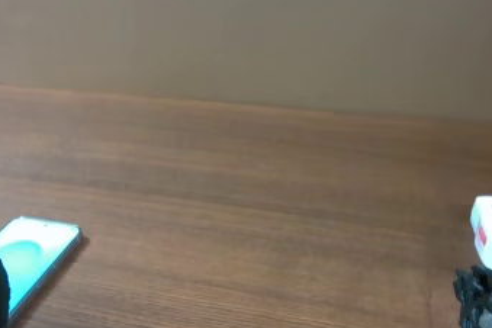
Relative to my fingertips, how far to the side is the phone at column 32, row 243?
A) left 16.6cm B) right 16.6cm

A

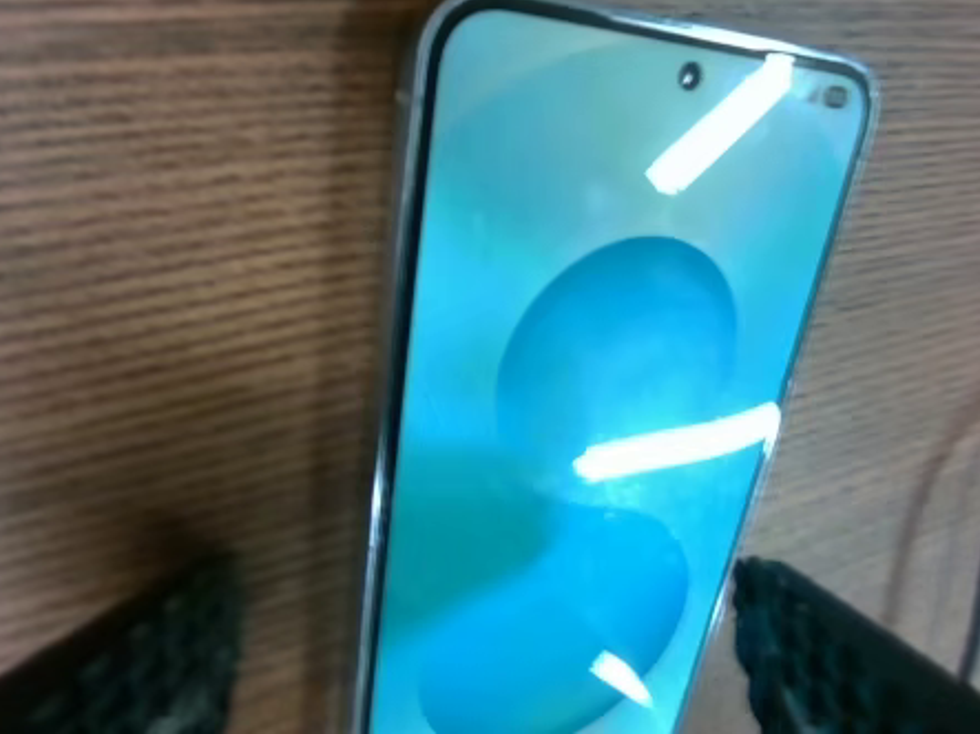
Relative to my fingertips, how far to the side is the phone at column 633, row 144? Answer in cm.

Right 1.8cm.

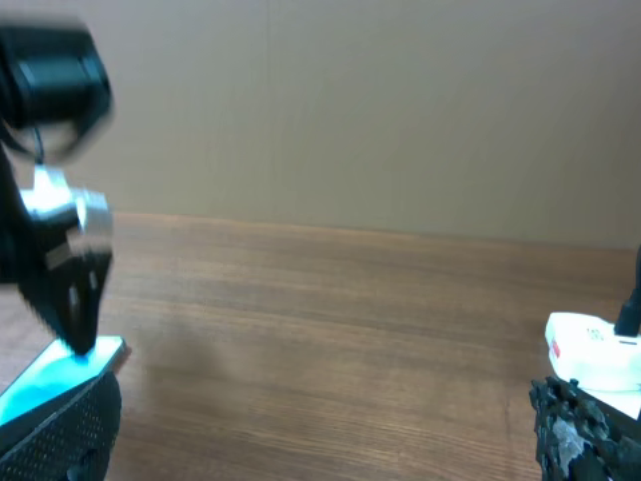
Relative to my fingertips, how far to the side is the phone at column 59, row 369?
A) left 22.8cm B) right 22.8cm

A

